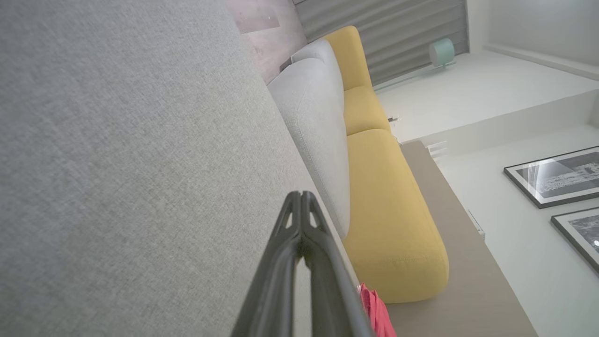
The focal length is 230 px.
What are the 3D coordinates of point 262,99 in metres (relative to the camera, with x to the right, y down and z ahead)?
(-0.055, -0.117, 0.341)

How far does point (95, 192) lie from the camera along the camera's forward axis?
11.6cm

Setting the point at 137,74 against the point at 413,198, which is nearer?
the point at 137,74

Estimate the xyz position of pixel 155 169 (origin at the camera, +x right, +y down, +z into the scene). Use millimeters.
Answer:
(-95, -6, 149)

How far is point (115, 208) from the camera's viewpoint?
0.405 ft

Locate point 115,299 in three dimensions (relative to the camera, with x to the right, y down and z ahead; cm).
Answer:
(-9.6, 6.4, 11.4)

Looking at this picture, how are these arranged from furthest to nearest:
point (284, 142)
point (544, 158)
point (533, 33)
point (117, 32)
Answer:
1. point (533, 33)
2. point (544, 158)
3. point (284, 142)
4. point (117, 32)

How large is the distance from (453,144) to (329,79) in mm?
1310

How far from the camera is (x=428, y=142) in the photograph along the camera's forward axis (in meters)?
1.944

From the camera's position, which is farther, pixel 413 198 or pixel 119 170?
pixel 413 198

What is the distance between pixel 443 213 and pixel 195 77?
142.2 centimetres

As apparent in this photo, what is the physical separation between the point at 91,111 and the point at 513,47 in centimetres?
410.8

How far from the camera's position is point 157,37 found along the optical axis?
0.585ft

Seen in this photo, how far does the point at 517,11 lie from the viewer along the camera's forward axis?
246.2cm

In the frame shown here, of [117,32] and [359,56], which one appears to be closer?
[117,32]

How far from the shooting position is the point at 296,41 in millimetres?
2624

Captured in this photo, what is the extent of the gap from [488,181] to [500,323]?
3.922 feet

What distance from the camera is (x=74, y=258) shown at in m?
0.103

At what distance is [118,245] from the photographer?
0.396ft

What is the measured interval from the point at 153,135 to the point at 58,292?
0.100 m

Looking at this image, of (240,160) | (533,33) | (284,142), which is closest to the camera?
(240,160)

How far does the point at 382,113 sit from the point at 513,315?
5.186ft

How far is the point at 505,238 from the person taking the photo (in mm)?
1268
